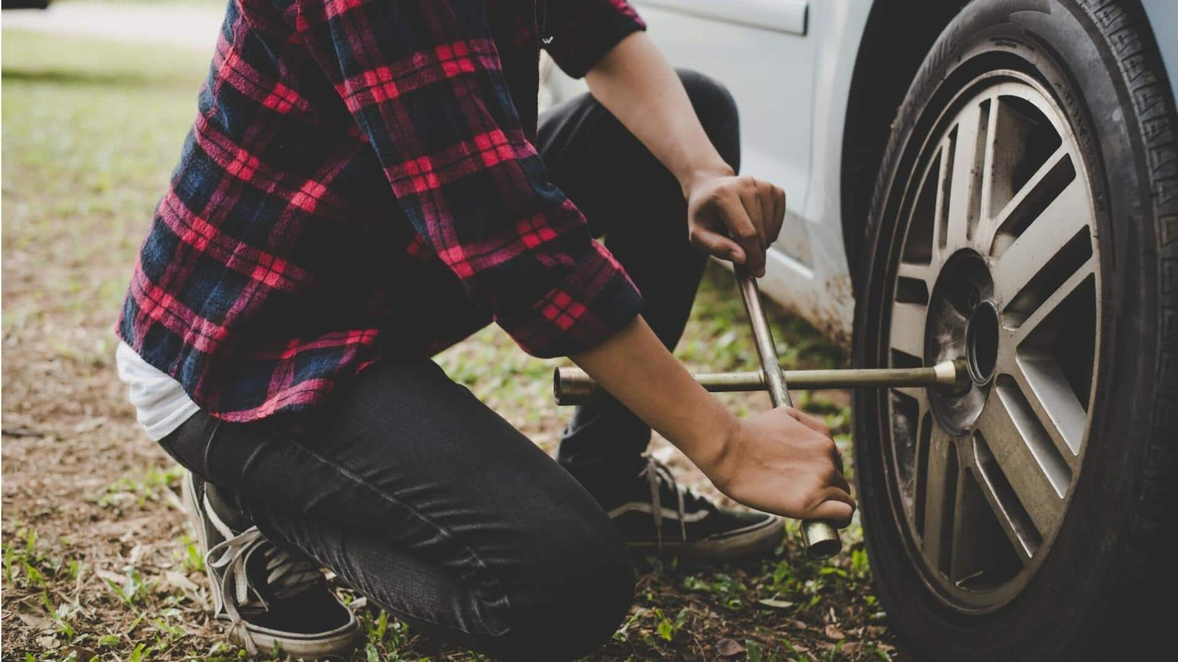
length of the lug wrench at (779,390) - 1.1 ft
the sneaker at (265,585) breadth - 0.3 ft
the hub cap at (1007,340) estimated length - 1.5 ft
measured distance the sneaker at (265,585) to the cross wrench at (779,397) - 1.7 ft
